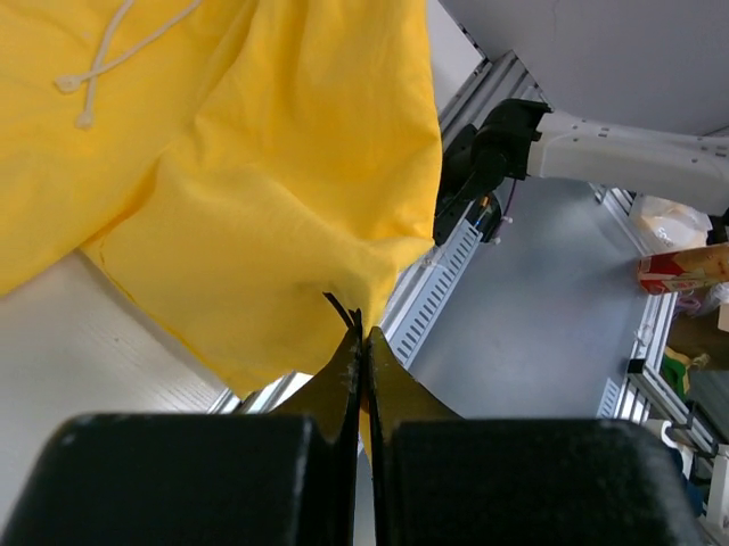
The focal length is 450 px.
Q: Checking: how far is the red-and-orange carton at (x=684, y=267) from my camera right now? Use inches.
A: 30.0
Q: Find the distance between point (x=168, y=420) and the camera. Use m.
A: 0.034
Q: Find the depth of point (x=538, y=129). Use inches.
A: 18.7
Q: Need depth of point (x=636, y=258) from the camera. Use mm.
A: 841
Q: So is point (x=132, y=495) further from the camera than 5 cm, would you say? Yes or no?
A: No.
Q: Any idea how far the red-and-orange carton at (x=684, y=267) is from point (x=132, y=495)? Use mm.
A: 926
